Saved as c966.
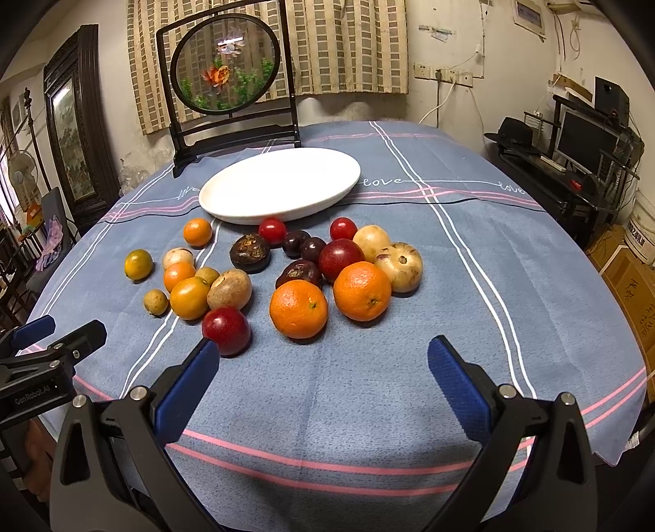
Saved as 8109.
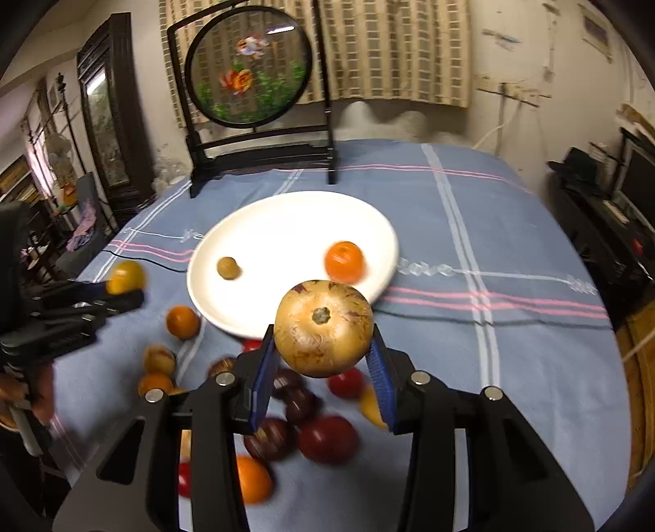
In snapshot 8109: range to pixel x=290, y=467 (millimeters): 149
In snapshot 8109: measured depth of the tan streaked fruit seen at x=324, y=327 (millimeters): 99
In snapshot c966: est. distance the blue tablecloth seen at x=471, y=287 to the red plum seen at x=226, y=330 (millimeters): 219
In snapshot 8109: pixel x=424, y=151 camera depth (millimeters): 530
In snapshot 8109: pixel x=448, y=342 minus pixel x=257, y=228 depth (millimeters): -158
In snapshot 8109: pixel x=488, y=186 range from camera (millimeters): 391
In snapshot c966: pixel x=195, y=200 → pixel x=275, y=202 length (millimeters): 151
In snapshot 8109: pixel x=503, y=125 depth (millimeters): 783
